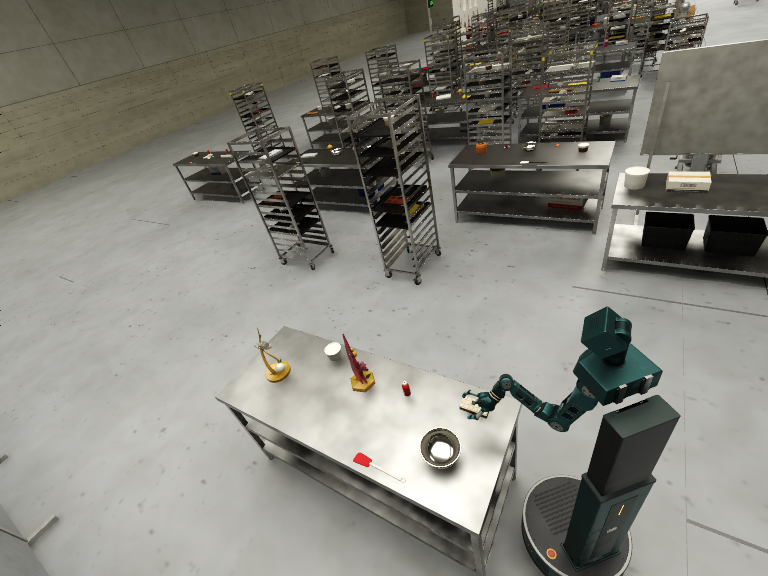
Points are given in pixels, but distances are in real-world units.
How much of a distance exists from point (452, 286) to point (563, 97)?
348.9cm

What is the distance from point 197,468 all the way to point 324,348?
1.605 metres

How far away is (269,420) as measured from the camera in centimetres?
219.4

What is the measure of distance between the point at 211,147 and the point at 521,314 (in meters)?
12.549

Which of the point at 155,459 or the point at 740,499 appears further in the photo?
the point at 155,459

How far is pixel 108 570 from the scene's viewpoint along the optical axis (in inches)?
100.07

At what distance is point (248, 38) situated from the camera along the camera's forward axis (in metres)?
19.442

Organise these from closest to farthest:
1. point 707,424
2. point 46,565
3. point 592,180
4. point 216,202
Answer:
1. point 707,424
2. point 46,565
3. point 592,180
4. point 216,202

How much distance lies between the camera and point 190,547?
8.363ft

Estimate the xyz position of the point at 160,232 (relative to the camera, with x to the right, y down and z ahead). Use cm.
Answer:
(-446.5, -110.9, 732.3)

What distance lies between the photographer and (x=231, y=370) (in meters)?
3.836

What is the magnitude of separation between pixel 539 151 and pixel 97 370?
5877 millimetres

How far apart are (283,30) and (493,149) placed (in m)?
22.184

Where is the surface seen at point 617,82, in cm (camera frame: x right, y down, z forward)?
(381.2, -335.5, 598.4)

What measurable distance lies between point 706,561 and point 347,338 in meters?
2.982

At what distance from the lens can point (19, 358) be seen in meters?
4.832

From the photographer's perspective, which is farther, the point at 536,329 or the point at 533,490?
the point at 536,329

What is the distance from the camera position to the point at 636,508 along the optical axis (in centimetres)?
152.4

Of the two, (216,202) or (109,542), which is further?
(216,202)

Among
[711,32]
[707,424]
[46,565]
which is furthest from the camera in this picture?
[711,32]

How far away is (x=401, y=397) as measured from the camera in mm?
2130

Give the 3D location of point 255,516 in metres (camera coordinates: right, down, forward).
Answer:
(-0.919, 1.635, 2.623)

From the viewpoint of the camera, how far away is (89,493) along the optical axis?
3.044 meters
